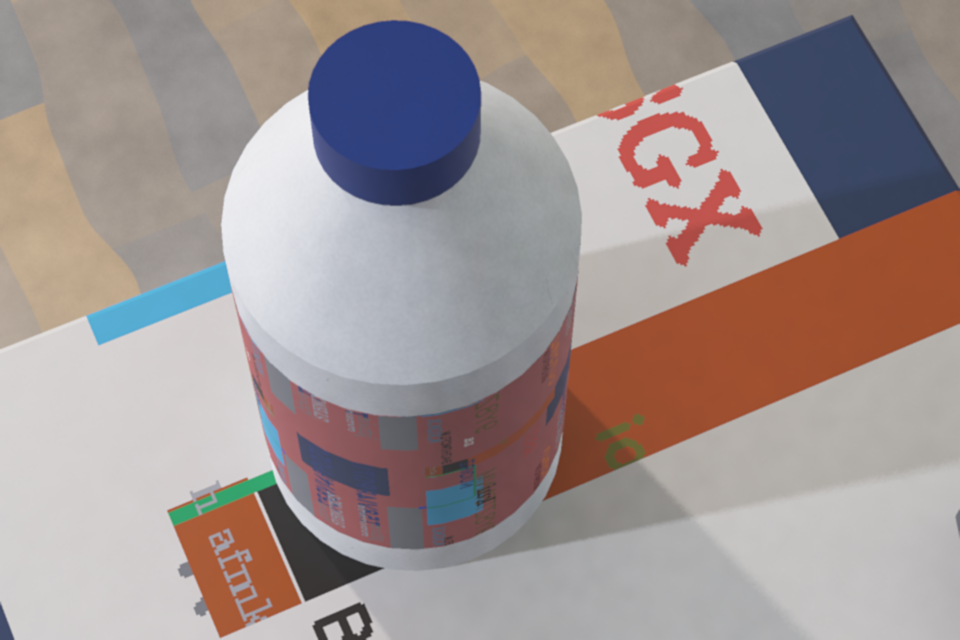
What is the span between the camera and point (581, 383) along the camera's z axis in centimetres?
52.8

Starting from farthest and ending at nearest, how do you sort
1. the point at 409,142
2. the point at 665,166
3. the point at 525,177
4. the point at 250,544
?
1. the point at 665,166
2. the point at 250,544
3. the point at 525,177
4. the point at 409,142

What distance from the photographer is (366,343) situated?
408 mm

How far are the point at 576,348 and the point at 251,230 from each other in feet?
0.444

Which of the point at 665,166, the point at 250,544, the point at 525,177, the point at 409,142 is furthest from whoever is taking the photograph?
the point at 665,166

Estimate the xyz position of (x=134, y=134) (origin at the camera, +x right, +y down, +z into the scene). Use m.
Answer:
(-0.210, -0.113, 1.352)

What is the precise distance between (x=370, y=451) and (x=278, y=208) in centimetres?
6.0

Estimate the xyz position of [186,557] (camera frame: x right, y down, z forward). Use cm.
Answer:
(-6.7, 5.4, 50.9)

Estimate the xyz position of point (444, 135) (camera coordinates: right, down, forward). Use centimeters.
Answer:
(-0.6, -3.2, 38.0)

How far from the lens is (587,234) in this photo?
0.545 meters

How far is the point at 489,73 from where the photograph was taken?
4.499ft

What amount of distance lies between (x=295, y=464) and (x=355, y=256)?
88mm

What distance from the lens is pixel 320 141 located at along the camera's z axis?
0.383 m

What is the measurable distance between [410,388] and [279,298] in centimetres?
2.9

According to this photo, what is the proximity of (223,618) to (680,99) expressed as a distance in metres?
0.174

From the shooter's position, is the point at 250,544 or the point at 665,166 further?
the point at 665,166

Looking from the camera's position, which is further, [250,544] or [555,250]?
[250,544]

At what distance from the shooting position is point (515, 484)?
1.581 ft

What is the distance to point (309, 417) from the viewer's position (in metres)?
0.440

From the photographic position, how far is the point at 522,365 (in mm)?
425

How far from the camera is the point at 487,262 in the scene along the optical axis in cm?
40.5

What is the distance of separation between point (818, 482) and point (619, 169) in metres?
0.094

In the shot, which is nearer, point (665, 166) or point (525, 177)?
point (525, 177)
